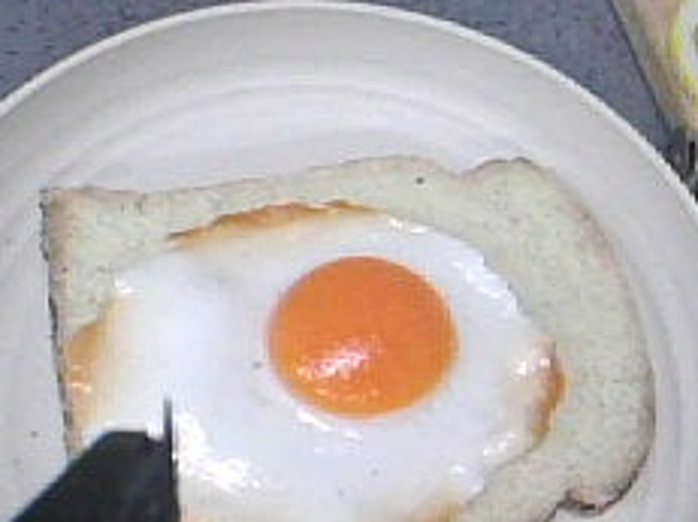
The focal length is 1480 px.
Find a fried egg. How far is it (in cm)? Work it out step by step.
Location: (345, 360)
Edge pixels: (175, 238), (453, 515)
Size in the image = √((453 - 175)² + (515 - 238)²) = 392 px
Physical size ≈ 8.9 cm
Distance from the camera = focal length × physical size / size in the image = 1480 × 8.9 / 392 = 33.6 cm
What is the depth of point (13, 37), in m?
0.397
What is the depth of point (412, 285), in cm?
33.9
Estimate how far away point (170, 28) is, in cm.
37.3
